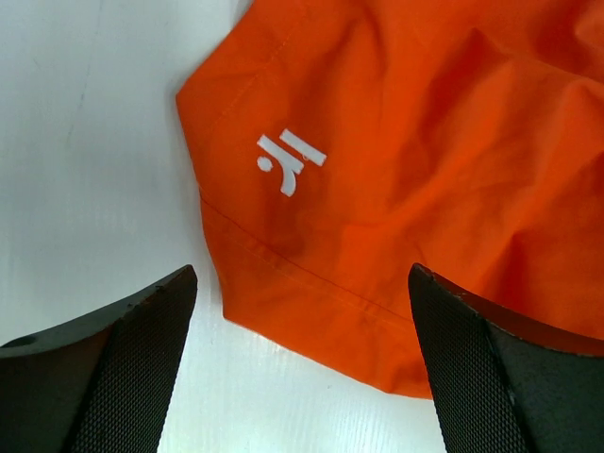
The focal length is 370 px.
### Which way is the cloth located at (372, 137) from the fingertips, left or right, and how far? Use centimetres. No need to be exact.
4 centimetres to the right

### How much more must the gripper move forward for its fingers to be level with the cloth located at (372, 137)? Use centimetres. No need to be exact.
approx. 8 centimetres

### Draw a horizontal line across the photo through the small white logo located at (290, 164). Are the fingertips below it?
yes

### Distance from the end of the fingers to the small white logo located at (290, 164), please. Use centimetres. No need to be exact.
approx. 6 centimetres

